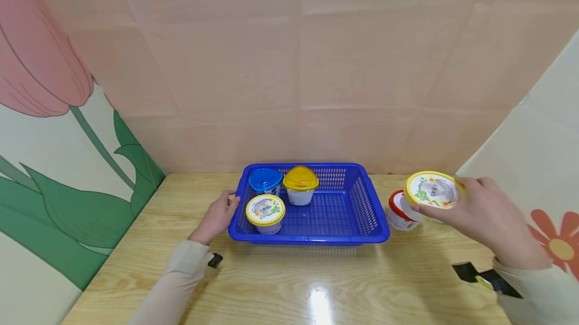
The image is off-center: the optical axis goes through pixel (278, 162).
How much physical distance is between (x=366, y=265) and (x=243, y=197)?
1.119 feet

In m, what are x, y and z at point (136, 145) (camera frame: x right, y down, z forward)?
(-0.428, -0.056, 0.648)

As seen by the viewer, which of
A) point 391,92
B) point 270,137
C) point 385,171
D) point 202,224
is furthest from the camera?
point 385,171

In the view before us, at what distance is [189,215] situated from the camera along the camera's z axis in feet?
2.114

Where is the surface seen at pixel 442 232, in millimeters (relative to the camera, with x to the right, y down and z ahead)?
(424, 204, 553)

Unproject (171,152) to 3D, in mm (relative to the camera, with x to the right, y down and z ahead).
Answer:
(-356, -36, 715)

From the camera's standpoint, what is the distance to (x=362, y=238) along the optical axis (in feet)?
1.463

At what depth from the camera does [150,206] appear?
67.0 cm

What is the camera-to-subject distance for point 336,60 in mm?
465

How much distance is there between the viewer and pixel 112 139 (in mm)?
566

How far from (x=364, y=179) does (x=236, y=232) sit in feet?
1.185

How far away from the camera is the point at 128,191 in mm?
610

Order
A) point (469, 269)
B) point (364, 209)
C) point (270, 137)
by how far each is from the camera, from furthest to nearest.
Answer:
1. point (270, 137)
2. point (364, 209)
3. point (469, 269)

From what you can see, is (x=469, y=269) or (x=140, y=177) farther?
(x=140, y=177)

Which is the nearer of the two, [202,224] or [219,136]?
[202,224]

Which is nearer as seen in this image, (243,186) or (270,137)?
(243,186)

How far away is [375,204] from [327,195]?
0.579ft

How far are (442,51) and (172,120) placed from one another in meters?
0.670

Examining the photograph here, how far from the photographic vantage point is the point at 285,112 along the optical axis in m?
0.571

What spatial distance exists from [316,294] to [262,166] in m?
0.365

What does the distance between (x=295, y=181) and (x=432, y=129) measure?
414 millimetres

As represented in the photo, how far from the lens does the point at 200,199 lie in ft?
2.267

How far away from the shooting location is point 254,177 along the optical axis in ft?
1.954
